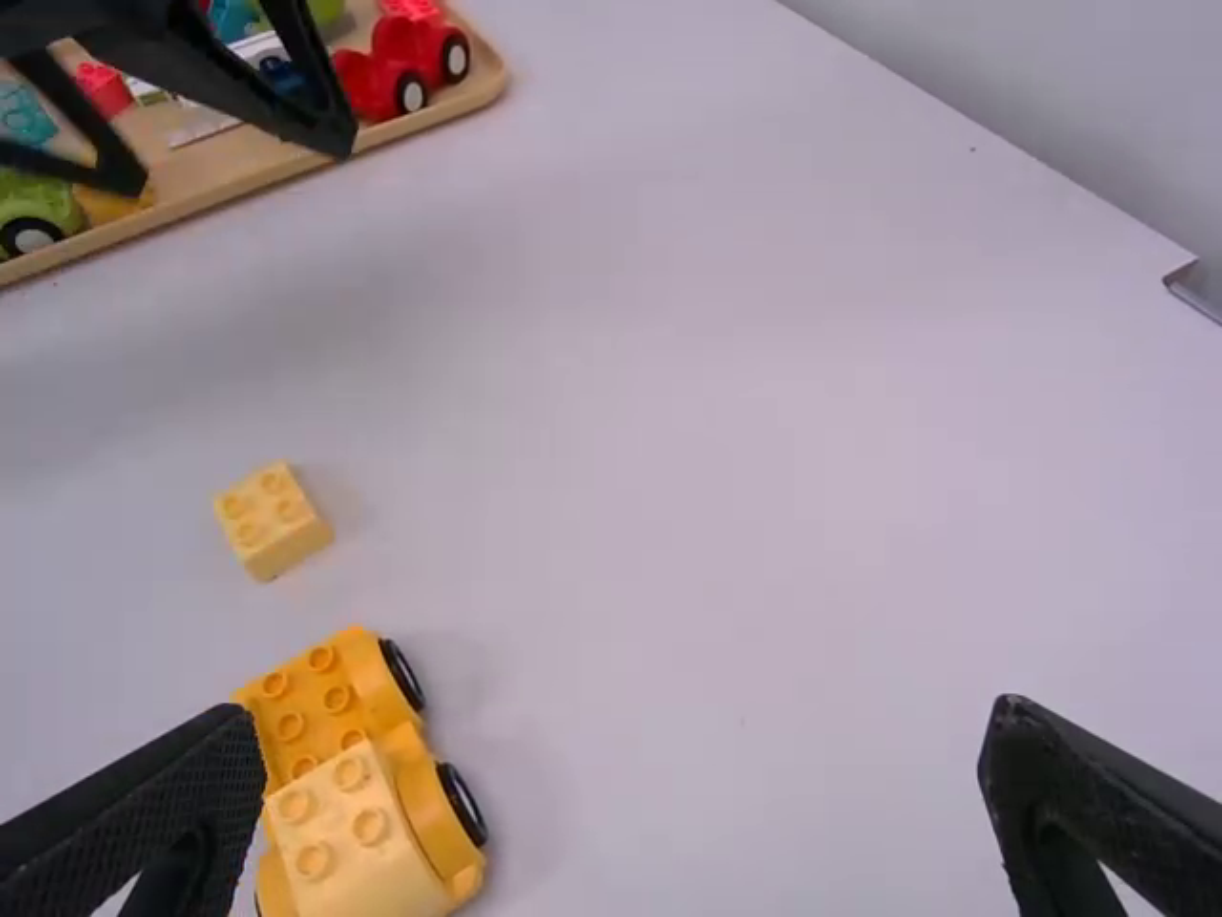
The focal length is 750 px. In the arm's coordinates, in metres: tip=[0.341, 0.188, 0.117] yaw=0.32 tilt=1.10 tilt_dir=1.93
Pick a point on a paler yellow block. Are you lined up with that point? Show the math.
Paler yellow block: pixel (273, 526)
Where the gripper would land, going straight down: (660, 900)
Gap right in the image ≈ -0.141 m
Gap up in the image ≈ 0.122 m
Image right, in the arm's axes = (cos(yaw), sin(yaw)) = (cos(0.32), sin(0.32)) = (0.949, 0.315)
Image up, in the arm's axes = (-sin(yaw), cos(yaw)) = (-0.315, 0.949)
Move = gap right × image right + gap up × image up = -0.141 × (0.949, 0.315) + 0.122 × (-0.315, 0.949) = (-0.172, 0.071) m
Target = tip + move = (0.341, 0.188) + (-0.172, 0.071) = (0.169, 0.259) m
Distance to move = √((-0.172)² + 0.071²) = 0.186 m
Lined up (within 0.02 m)? 0.186 ≥ 0.02, so no
